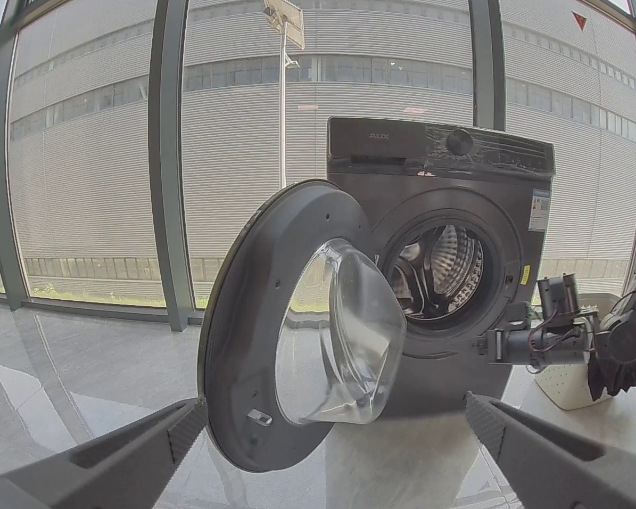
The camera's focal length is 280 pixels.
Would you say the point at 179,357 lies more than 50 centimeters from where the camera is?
yes
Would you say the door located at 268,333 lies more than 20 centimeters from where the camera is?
yes
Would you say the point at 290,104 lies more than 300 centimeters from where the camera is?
no
